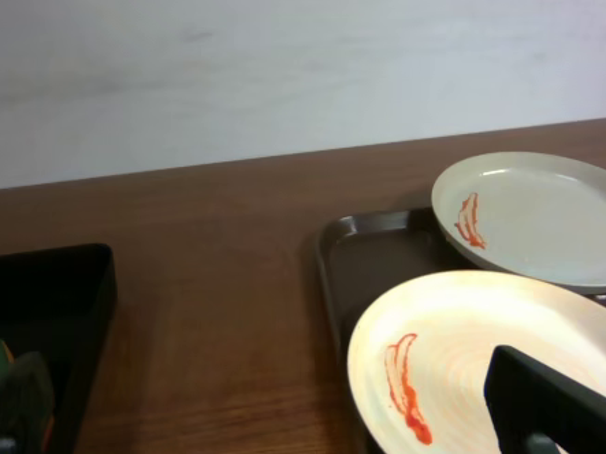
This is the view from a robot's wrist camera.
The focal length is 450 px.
Query: Is the back plate at pixel x=554, y=220 beyond where the jaws end up after a 40cm advance along their pointing direction? (yes/no)
Result: No
Query: Which direction, left or right, aligns the end effector with the back plate at pixel x=554, y=220?
Result: Right
